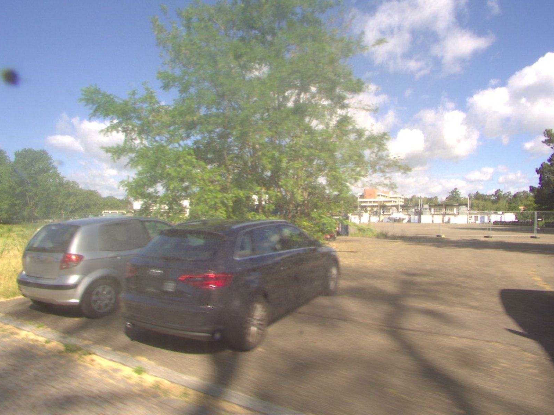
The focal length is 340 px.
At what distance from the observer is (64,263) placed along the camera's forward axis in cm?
485

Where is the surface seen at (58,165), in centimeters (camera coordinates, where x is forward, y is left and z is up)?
(5322, 3479, 646)

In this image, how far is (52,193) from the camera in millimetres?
48951

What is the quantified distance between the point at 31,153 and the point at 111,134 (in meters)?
52.1

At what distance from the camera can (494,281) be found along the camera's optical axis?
289 inches

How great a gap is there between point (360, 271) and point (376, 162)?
7.48 meters

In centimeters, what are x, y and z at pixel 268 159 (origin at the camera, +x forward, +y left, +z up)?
(932, 25, 126)

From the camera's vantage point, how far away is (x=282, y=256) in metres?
4.57

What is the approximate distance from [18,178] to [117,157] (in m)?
51.3

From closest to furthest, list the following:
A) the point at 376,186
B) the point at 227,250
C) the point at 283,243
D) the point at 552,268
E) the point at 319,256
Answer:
1. the point at 227,250
2. the point at 283,243
3. the point at 319,256
4. the point at 552,268
5. the point at 376,186

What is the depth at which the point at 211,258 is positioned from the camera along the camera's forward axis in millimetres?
3718

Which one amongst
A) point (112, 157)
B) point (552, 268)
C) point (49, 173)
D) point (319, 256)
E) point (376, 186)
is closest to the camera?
point (319, 256)

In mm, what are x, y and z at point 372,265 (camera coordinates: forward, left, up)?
(9176, -2550, -1508)

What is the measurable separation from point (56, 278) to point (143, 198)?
19.7 feet

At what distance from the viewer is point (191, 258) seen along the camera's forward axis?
389 cm

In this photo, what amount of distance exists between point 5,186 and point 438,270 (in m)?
56.6

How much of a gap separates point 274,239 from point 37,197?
55.3 metres

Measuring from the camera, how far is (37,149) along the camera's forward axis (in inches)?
1988

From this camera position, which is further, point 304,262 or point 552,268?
point 552,268

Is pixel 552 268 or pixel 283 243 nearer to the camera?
pixel 283 243

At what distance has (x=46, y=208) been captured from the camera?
49155mm

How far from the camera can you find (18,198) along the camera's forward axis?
50.7 meters

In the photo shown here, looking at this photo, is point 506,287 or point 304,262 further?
point 506,287
